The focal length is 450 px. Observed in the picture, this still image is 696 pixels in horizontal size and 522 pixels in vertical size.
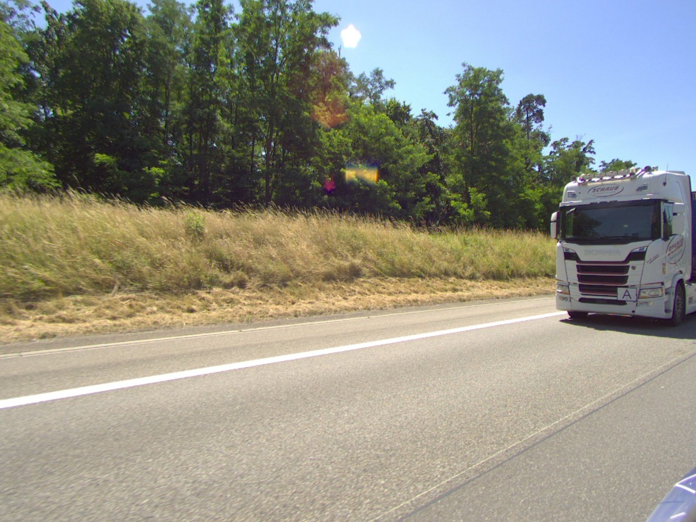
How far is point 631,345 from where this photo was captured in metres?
8.28

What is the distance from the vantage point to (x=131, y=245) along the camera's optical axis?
12035 millimetres

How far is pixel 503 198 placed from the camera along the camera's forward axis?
3639cm

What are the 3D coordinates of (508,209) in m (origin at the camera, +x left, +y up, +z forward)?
(-14.41, 4.47, 41.50)

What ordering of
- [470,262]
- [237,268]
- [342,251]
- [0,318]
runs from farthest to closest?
[470,262] > [342,251] > [237,268] > [0,318]

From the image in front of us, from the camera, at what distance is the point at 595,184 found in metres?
11.8

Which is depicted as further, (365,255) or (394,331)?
(365,255)

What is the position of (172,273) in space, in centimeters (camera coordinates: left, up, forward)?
(471, -33, 1194)

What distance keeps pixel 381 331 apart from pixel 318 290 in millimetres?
4883

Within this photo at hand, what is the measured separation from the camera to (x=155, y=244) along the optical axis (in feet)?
40.3

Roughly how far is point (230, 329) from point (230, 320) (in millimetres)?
803

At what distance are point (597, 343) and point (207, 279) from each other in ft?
31.0

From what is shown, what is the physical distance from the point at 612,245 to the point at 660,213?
1.55m

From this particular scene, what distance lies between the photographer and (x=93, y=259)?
10.9m

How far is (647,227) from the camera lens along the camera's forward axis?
10.9 m

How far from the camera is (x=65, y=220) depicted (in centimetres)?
1168

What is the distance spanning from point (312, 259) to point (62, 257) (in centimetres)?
737

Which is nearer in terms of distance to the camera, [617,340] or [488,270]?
[617,340]

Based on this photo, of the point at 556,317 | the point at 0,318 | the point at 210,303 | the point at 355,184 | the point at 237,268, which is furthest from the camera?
the point at 355,184

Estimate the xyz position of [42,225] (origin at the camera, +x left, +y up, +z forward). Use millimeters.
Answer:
(7667, 848, 11005)

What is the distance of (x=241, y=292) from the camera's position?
1262 cm

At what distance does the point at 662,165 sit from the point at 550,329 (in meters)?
5.04

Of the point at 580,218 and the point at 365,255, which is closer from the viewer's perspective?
the point at 580,218
